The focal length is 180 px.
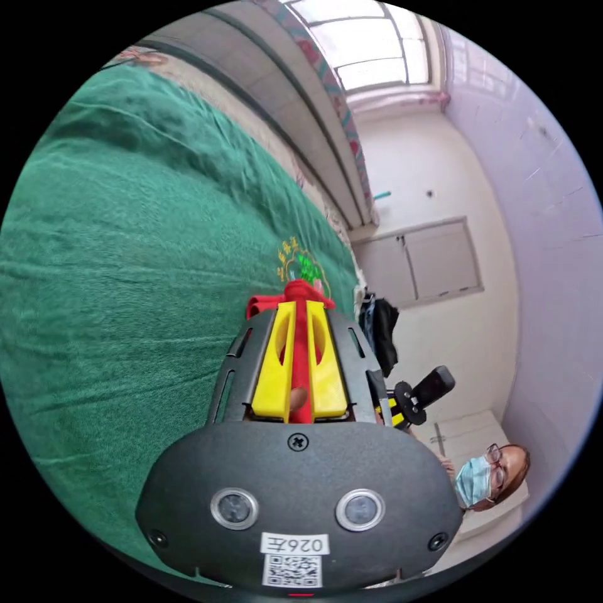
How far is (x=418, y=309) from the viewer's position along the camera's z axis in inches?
112.96

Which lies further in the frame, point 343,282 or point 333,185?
point 333,185

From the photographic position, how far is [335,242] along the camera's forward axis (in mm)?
984

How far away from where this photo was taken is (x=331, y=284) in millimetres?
795

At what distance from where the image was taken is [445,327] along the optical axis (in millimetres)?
2662

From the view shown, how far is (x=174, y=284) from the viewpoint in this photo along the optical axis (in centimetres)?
19.3

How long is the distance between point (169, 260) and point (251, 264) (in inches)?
6.60

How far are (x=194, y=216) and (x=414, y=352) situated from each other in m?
3.724

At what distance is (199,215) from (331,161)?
1792mm

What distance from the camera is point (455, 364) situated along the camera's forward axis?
2.594 meters

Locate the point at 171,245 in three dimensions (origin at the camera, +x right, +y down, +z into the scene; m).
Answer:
(-0.179, -0.085, 0.192)

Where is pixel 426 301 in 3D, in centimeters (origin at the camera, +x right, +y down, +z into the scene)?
(226.1, -12.7, 279.2)

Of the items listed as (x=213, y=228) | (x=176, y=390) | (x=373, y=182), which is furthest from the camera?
(x=373, y=182)

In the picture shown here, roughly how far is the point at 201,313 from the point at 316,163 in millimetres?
1870

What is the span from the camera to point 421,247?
8.524 feet

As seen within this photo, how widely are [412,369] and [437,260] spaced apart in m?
2.110

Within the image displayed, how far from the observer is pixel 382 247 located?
292.3 centimetres

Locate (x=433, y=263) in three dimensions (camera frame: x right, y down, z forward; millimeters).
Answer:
(2286, -791, 2542)

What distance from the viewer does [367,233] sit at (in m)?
3.004

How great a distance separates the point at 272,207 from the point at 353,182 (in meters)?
1.941

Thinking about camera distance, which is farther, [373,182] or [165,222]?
[373,182]

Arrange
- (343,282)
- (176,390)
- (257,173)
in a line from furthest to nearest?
(343,282)
(257,173)
(176,390)
